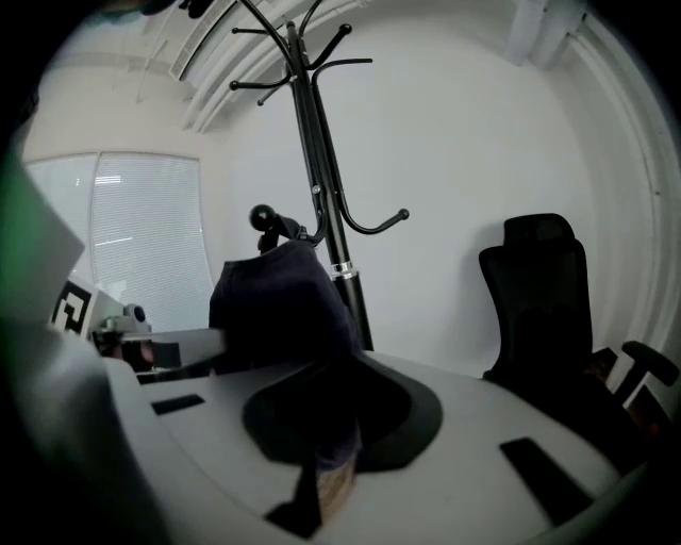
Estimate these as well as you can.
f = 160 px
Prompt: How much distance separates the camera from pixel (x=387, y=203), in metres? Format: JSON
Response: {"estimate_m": 0.773}

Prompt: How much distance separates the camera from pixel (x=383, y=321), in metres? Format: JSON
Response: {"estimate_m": 0.899}

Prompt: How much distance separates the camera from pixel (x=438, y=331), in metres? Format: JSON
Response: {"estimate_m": 0.772}

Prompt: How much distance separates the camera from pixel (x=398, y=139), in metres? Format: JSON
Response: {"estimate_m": 0.670}

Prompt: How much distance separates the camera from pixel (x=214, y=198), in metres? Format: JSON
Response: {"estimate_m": 1.301}

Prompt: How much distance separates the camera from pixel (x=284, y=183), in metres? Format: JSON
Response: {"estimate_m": 1.049}

